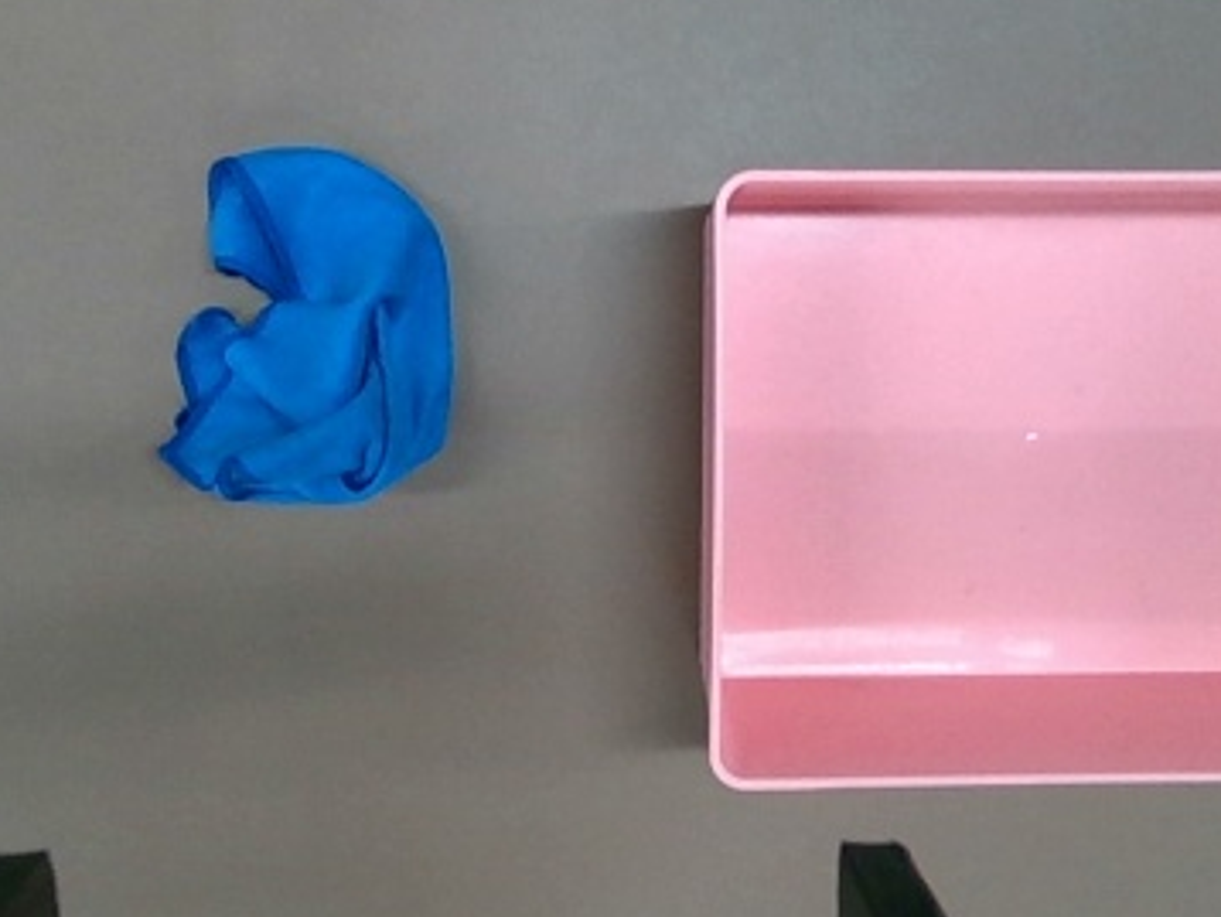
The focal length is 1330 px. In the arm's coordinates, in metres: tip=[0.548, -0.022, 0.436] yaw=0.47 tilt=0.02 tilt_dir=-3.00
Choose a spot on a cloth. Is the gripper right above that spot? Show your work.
Cloth: pixel (318, 400)
Where the gripper would land: (522, 414)
Gap right in the image: about -0.086 m
Gap up in the image: about 0.012 m
Image right, in the arm's axes = (cos(yaw), sin(yaw)) = (cos(0.47), sin(0.47)) = (0.892, 0.453)
Image up, in the arm's axes = (-sin(yaw), cos(yaw)) = (-0.453, 0.892)
Move = gap right * image right + gap up * image up = -0.086 * (0.892, 0.453) + 0.012 * (-0.453, 0.892) = (-0.082, -0.028) m
Target = tip + move = (0.548, -0.022) + (-0.082, -0.028) = (0.466, -0.050) m
Distance to move = sqrt((-0.082)^2 + (-0.028)^2) = 0.087 m
Lined up (within 0.02 m)? 0.087 >= 0.02, so no
